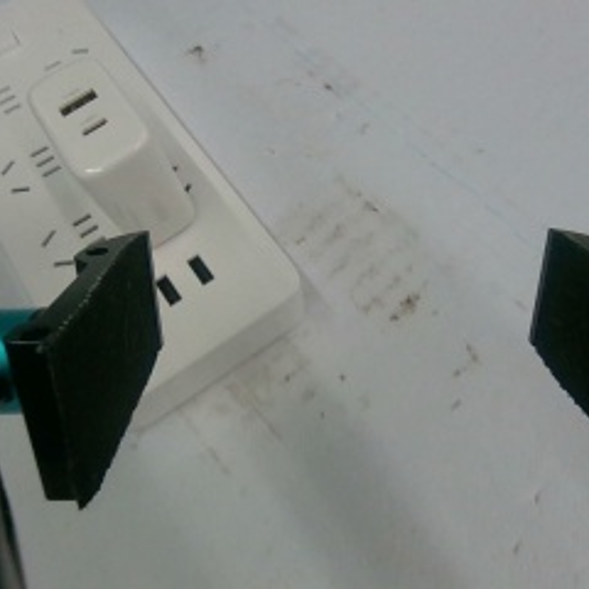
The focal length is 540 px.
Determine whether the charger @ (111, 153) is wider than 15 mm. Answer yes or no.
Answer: yes
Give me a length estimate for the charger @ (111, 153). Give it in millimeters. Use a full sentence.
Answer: Measured end to end, the charger @ (111, 153) is approximately 64 mm.
